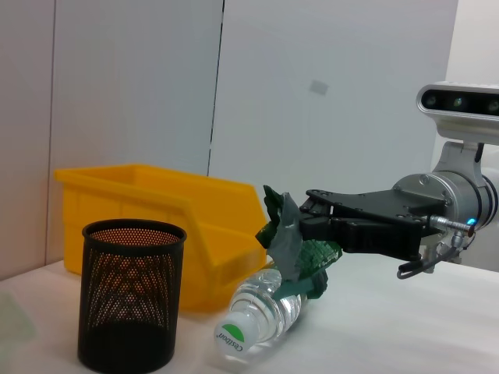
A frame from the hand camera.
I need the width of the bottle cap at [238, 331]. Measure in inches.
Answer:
I'd say 1.4 in.
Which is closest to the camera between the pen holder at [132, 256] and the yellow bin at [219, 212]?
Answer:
The pen holder sits closer.
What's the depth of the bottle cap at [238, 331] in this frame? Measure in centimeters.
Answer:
The camera is 37.9 cm from the bottle cap at [238, 331].
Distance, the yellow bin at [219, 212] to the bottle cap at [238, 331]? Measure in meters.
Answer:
Roughly 0.230 m.
